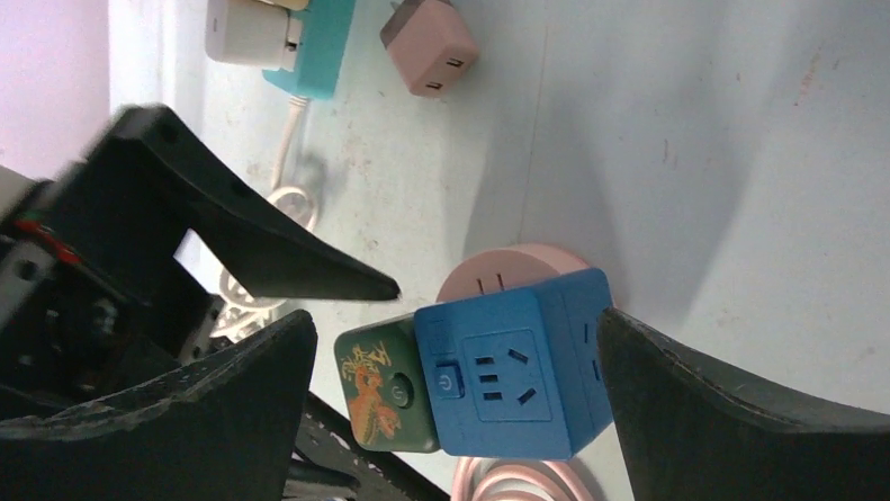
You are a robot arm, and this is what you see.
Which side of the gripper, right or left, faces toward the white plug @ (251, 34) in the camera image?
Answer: Left.
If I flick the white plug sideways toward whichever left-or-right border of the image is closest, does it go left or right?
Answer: Left.
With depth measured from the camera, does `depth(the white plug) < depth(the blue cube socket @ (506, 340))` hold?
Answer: No.
